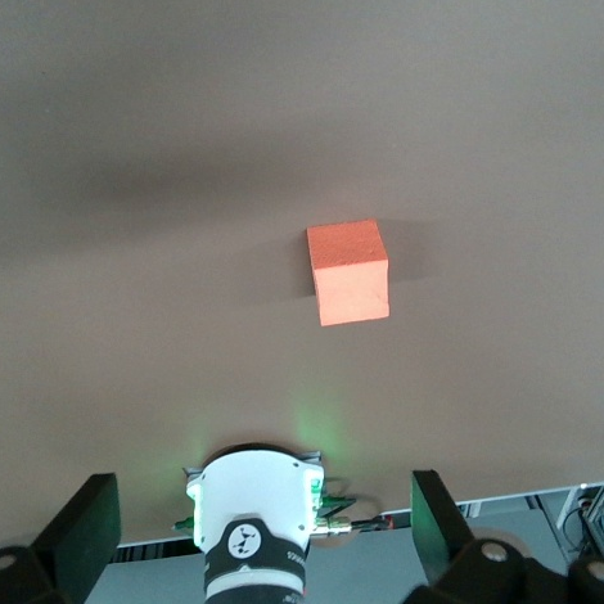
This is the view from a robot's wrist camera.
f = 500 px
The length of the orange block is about 0.084 m.
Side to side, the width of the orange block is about 0.058 m.
